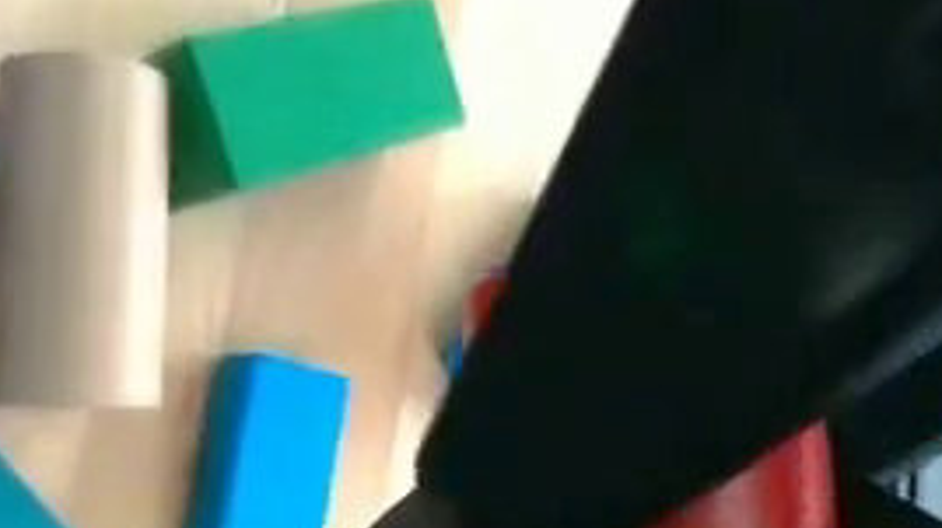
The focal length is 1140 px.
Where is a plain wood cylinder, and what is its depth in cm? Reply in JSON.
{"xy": [78, 120], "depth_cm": 19.5}
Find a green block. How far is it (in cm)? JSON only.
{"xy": [302, 92], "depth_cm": 22.4}
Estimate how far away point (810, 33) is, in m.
0.07
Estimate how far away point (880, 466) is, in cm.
11.7
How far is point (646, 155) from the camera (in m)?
0.07
